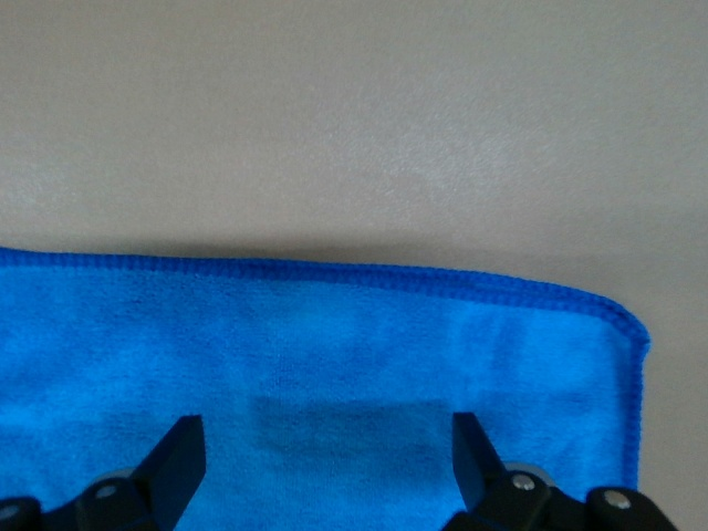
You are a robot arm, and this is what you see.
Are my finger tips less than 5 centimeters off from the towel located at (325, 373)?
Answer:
Yes.
